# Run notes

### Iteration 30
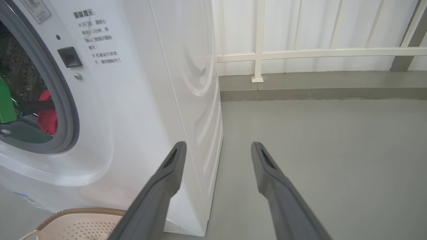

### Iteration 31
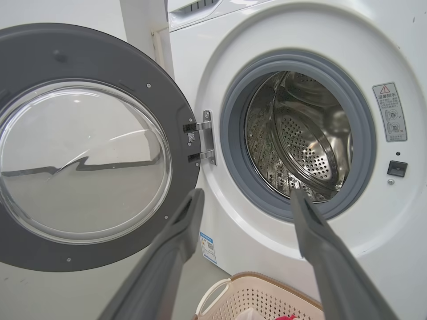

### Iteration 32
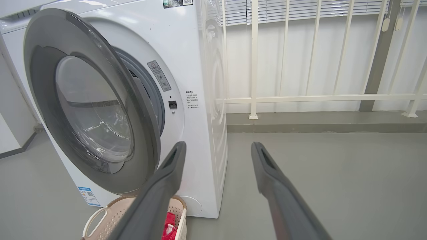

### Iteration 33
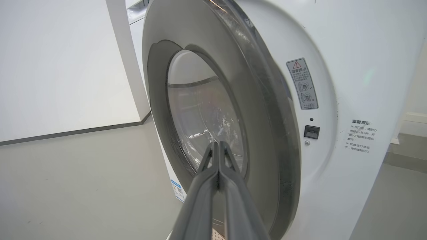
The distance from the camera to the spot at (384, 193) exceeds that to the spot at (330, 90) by 43.4 cm.
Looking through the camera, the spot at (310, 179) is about 31.9 cm away.
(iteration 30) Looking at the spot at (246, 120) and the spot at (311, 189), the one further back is the spot at (246, 120).
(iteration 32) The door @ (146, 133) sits 33.1 cm from the camera.
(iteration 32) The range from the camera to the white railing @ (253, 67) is 121.7 cm.
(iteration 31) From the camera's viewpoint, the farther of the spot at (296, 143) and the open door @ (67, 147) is the spot at (296, 143).
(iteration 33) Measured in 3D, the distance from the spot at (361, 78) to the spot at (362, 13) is 7.5 cm.
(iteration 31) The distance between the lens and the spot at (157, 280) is 6.5 cm.
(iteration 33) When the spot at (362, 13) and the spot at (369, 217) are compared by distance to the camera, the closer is the spot at (362, 13).
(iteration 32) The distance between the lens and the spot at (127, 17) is 37.1 cm.
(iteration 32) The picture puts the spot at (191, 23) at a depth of 35.5 cm.
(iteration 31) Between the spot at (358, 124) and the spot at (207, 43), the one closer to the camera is the spot at (358, 124).
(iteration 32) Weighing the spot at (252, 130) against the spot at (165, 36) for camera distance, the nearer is the spot at (165, 36).
